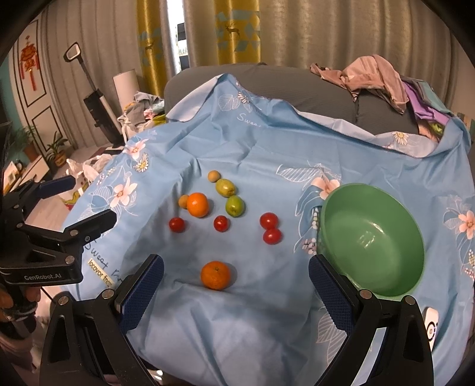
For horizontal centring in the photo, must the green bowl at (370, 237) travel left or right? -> Left.
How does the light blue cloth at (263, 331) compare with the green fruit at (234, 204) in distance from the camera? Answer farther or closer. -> Closer.
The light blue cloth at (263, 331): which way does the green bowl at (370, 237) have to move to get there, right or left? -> Left.
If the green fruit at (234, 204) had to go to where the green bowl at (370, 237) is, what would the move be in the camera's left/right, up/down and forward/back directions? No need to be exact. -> 256 millimeters to the right, 63 millimeters down and 46 millimeters back.
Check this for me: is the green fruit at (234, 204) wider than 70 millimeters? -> No.
